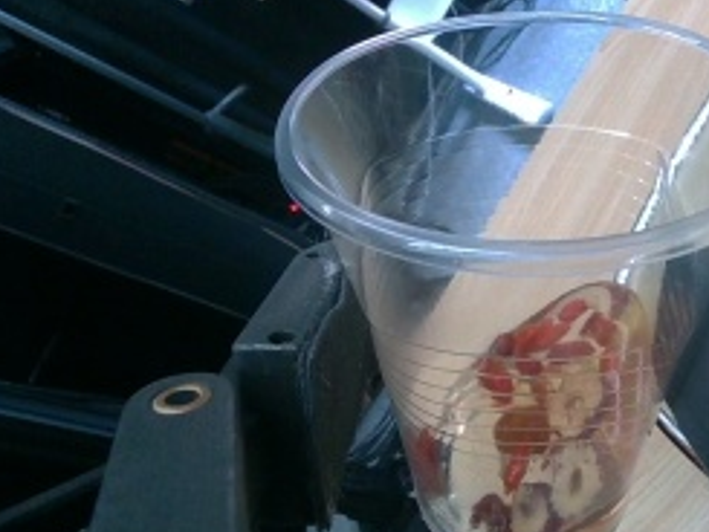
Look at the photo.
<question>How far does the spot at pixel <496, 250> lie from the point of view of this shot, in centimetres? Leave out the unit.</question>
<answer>6.3</answer>
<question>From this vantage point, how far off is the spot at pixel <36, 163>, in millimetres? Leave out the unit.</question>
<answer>1238</answer>
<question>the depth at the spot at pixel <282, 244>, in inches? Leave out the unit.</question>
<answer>53.6</answer>
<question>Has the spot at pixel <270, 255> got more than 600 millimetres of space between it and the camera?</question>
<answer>Yes</answer>
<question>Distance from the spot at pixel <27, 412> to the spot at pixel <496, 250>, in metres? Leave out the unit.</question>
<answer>1.226</answer>
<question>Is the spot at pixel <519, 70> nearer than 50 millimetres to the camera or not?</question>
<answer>No</answer>
